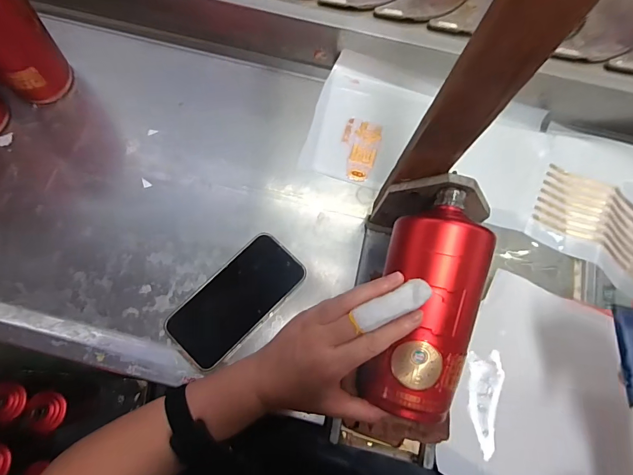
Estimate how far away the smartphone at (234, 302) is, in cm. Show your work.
Edge pixels: (181, 351), (287, 249)
True size across the line of sight ~ 16.3 cm
Apparent size = sqrt((287 - 181)**2 + (351 - 249)**2) = 147 px
Focal length ~ 380 px
Distance from the camera = focal length * true size / apparent size = 380 * 16.3 / 147 = 42.1 cm
